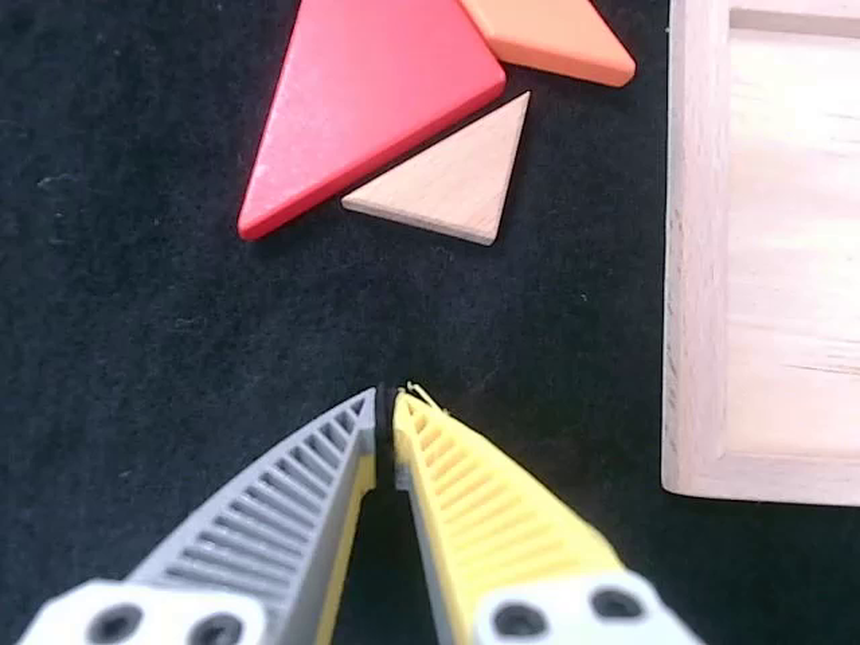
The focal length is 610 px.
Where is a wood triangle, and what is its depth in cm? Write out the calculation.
Position in the image: (452, 182)
Opposite edges: (434, 145), (490, 243)
Span in the image = sqrt((490 - 434)**2 + (243 - 145)**2) = 113 px
Actual span ~ 2.4 cm
Distance from the camera = focal length * actual span / span in the image = 610 * 2.4 / 113 = 13.0 cm
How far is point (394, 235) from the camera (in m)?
0.14
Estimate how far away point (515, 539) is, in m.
0.09
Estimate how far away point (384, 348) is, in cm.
13.3
